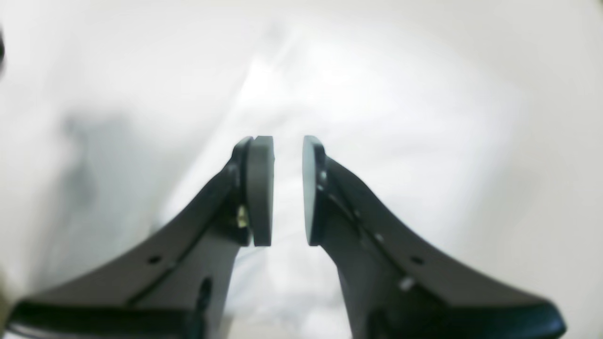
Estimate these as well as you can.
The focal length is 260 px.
The range from the camera to pixel <120, 159> is 22.3 centimeters.
Measured point to point, pixel <182, 182> and pixel <285, 307> are 14.4 centimeters apart.
Measured from the camera, pixel <285, 307> is 22.9 centimeters away.
Looking through the camera, pixel <115, 117> is about 22.6 centimeters away.
The distance from pixel <120, 159> to pixel <281, 123> is 14.4 centimeters.
The depth at pixel <236, 95> is 24.0 centimeters.
Seen from the camera, pixel <182, 182> lies at a depth of 22.7 centimeters.
